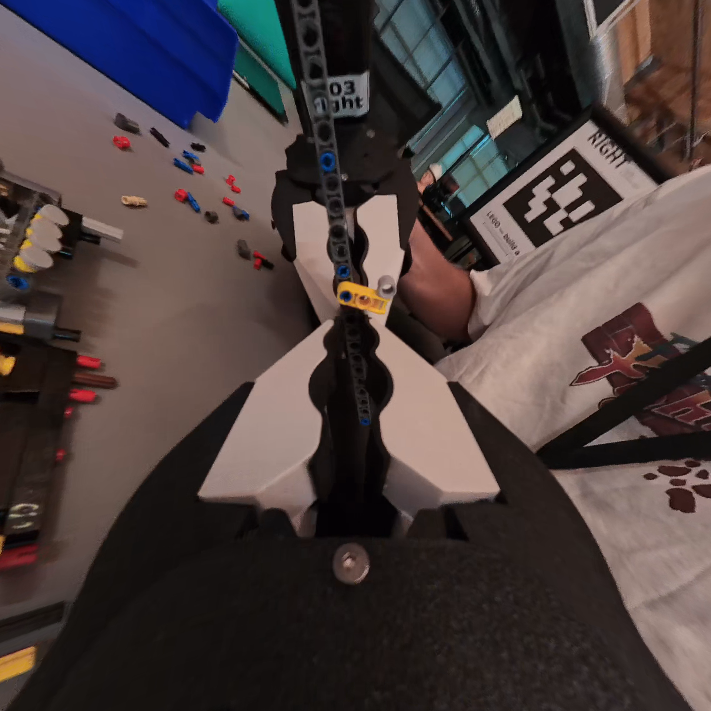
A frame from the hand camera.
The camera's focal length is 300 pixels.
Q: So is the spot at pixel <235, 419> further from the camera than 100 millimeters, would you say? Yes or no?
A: No
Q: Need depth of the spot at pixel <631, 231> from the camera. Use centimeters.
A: 28.1 centimeters
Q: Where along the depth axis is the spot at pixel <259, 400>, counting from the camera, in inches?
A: 3.5 inches
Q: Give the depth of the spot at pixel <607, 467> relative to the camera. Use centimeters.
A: 22.8 centimeters
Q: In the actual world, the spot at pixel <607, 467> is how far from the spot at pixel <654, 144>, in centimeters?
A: 559.1 centimeters
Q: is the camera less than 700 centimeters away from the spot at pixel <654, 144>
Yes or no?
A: Yes
